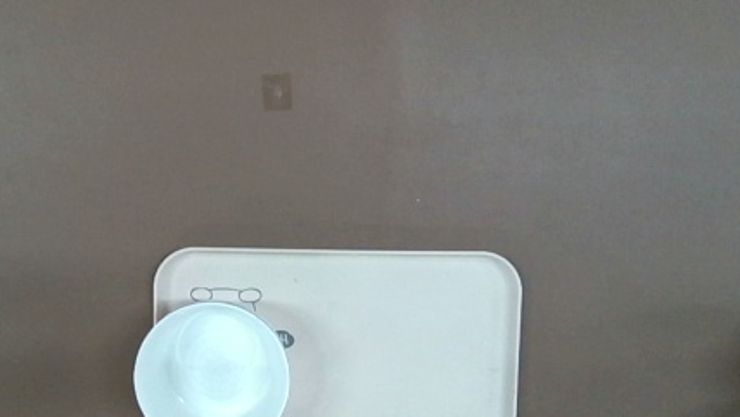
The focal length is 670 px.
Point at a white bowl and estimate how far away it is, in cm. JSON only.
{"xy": [211, 378], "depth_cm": 55.3}
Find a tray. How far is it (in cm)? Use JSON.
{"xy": [400, 340], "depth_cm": 56.6}
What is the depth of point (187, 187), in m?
0.559
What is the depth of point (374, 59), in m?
0.551
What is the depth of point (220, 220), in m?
0.561
